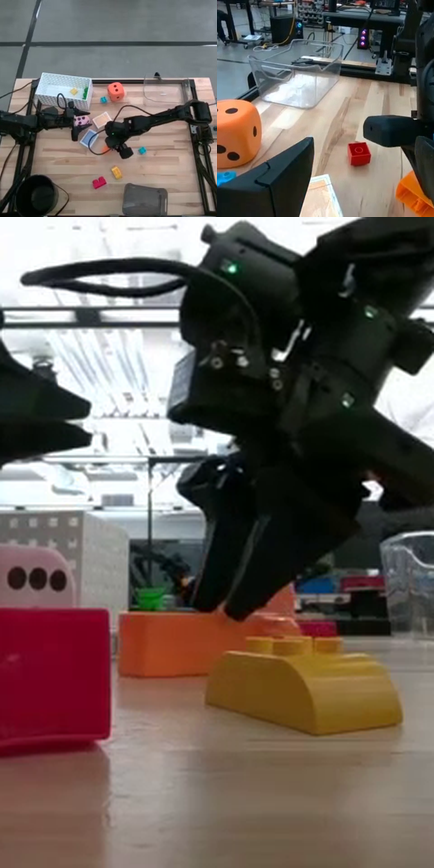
Along the approach direction, how far is the small red brick located at (359, 152) past the fingertips?
Answer: about 173 mm
To aim straight at the small red brick located at (359, 152), how far up or down in the gripper frame should the gripper travel?
Answer: down: 114 mm
